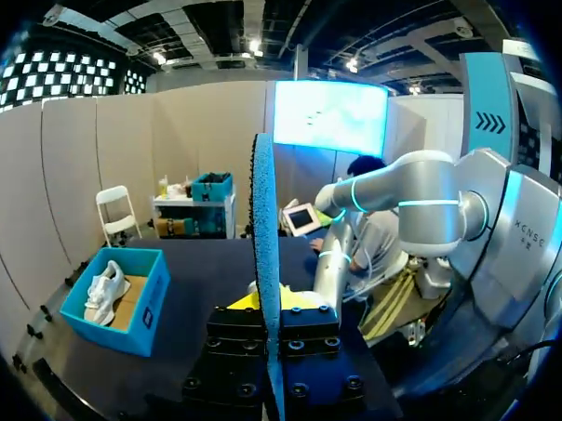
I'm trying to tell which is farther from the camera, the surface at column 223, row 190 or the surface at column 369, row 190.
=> the surface at column 223, row 190
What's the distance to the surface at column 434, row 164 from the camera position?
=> around 23.9 cm
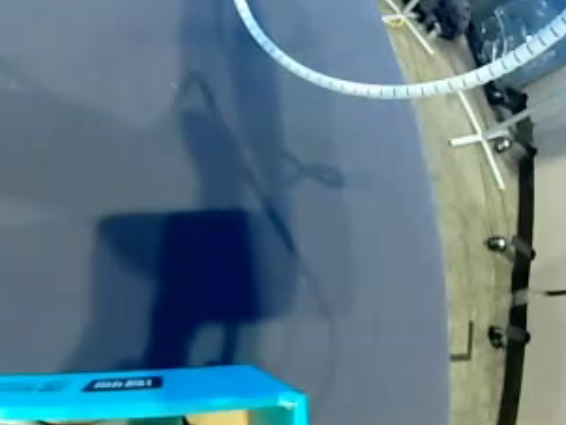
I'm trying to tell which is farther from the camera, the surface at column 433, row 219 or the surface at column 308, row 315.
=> the surface at column 433, row 219
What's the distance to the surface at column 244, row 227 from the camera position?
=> around 37.2 cm
